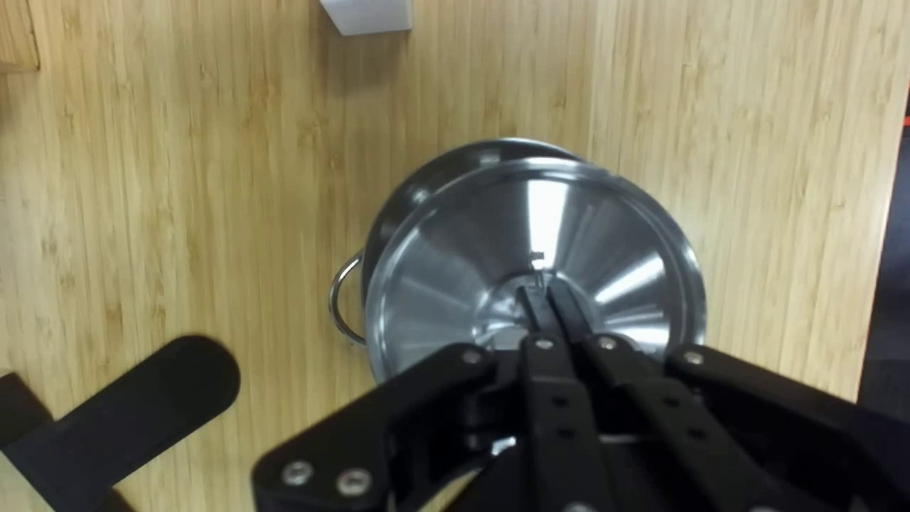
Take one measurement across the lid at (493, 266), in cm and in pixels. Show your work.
Real span ≈ 10.9 cm
Endpoints: (372, 276), (691, 250)
Span in the image = √((691 - 372)² + (276 - 250)²) = 320 px
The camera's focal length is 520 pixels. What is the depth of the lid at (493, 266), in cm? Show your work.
Distance = focal length · real span / span in the image = 520 · 10.9 / 320 = 17.7 cm
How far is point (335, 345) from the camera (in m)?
0.284
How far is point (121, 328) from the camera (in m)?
0.285
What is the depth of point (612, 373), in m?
0.113
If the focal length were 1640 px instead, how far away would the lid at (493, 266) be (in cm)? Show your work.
Distance = focal length · real span / span in the image = 1640 · 10.9 / 320 = 55.9 cm
